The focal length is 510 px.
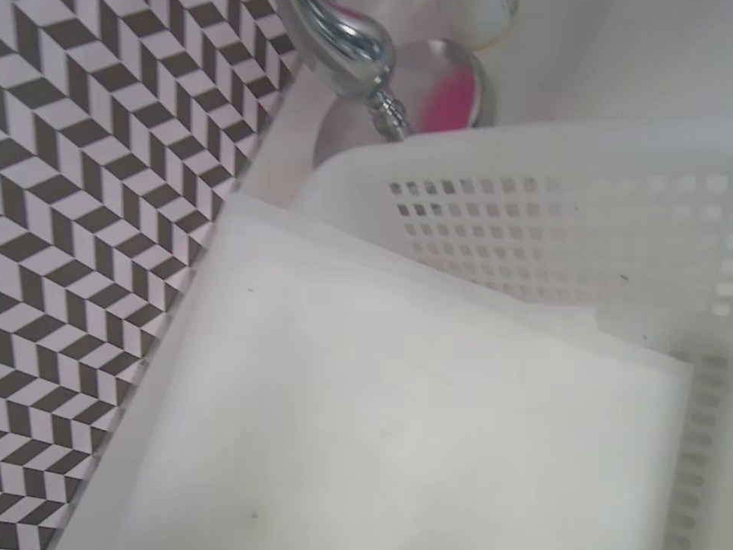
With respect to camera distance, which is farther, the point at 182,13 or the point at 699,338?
the point at 182,13

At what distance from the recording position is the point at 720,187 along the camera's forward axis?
23.1 centimetres

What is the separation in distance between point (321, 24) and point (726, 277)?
247 mm

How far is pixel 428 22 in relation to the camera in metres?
0.444

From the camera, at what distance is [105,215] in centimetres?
41.9

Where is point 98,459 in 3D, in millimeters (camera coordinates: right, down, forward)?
(-262, 169, 455)

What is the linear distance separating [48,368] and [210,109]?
0.860 feet

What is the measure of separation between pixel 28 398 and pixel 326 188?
320 mm

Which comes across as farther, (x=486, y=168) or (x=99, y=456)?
(x=99, y=456)

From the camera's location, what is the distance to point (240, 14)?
1.585ft

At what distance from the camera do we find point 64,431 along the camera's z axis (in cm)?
42.5

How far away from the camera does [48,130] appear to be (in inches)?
14.63

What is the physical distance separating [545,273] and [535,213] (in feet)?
0.116

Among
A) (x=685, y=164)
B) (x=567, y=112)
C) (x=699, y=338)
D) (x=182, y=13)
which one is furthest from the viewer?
(x=182, y=13)

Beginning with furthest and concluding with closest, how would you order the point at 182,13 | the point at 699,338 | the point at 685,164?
the point at 182,13
the point at 699,338
the point at 685,164

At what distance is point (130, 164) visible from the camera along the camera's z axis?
0.427 metres

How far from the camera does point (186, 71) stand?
452mm

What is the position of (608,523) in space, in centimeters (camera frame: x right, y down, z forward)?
(11.1, 10.9, 24.0)

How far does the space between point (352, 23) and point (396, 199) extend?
0.111m

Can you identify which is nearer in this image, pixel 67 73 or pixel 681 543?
pixel 681 543

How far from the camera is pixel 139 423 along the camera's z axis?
0.438 metres

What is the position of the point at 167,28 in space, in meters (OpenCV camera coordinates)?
(-0.166, -0.188, 0.431)

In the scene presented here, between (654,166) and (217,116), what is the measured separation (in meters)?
0.373
